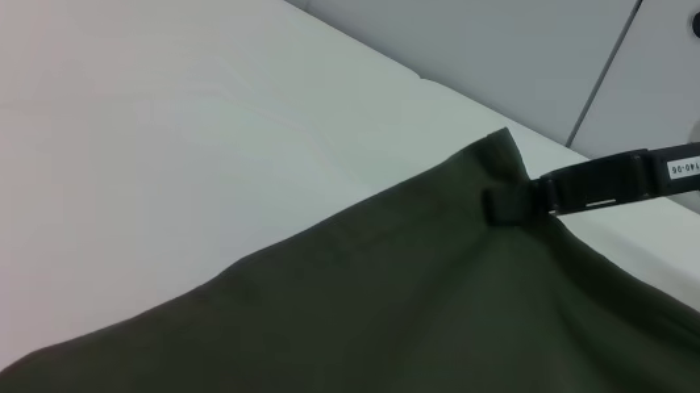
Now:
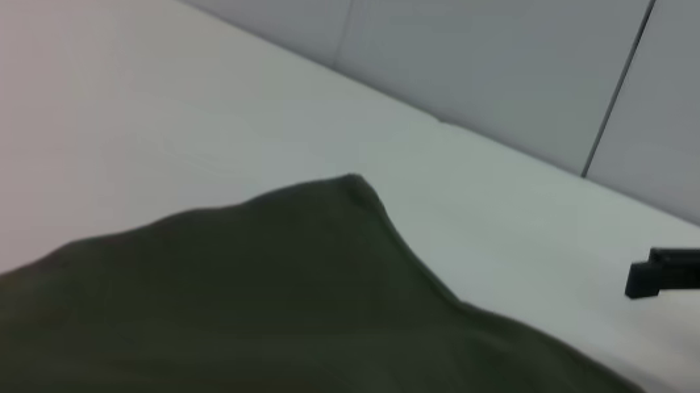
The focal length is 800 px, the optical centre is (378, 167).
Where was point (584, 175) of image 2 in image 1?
[569, 144]
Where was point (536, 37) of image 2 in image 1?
out of view
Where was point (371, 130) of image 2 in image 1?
[352, 87]
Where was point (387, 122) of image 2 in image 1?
[367, 78]
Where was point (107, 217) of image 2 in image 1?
[69, 196]
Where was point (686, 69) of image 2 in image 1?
[686, 40]
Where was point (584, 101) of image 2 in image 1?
[576, 67]
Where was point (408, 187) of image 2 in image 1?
[396, 158]
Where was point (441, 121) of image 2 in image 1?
[421, 77]
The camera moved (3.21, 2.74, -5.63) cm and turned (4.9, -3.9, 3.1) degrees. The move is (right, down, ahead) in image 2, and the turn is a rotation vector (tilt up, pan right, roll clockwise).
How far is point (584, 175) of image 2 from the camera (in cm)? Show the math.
Match in image 1: (569, 144)
Lens distortion: small
Corrected for the turn = (569, 144) rotated by (-4.9, 3.9, -3.1) degrees = (628, 201)
Shift in x = 628 - 584 = 44 px
Pixels from centre = 628 - 378 = 250 px
Depth = (focal length × move right - pixels from centre × move ahead) / shift = (800 × 3.21 - 250 × (-5.63)) / 44 = (2568 - (-1407.5)) / 44 = 3975.5 / 44 = 90.4 cm
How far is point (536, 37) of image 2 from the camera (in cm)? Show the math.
Match in image 1: out of view, so can't triangulate
Depth ≈ 90.3 cm
